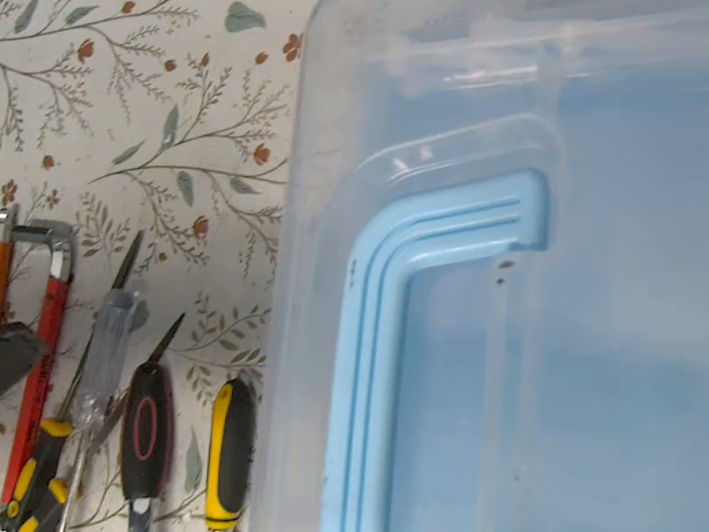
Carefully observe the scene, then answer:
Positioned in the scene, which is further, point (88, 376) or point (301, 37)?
point (88, 376)

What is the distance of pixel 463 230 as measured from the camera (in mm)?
149

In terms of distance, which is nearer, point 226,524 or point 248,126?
point 226,524

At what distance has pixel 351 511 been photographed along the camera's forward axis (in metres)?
0.147

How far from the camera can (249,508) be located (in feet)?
1.017

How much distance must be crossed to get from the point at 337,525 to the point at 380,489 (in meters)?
0.013

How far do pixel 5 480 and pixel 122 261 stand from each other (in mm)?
147

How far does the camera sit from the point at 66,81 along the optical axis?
0.441 metres

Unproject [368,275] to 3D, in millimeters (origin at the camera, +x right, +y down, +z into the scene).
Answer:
(4, 2, 150)

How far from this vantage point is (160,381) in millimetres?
345

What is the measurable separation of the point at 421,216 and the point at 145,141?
0.289 m

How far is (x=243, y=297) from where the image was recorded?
13.21 inches

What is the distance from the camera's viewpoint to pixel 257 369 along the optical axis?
0.324 meters

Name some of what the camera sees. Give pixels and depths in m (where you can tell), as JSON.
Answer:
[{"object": "clear screwdriver", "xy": [105, 358]}, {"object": "black ratchet", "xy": [145, 430], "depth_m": 0.334}, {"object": "yellow-black ratchet", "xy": [228, 448], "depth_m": 0.306}]

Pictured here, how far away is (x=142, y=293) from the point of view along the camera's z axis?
1.224ft

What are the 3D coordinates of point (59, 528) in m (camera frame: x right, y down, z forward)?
(-0.163, 0.141, 0.367)

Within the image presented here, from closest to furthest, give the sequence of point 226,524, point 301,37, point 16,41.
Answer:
point 226,524
point 301,37
point 16,41

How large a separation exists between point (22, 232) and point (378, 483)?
13.97 inches
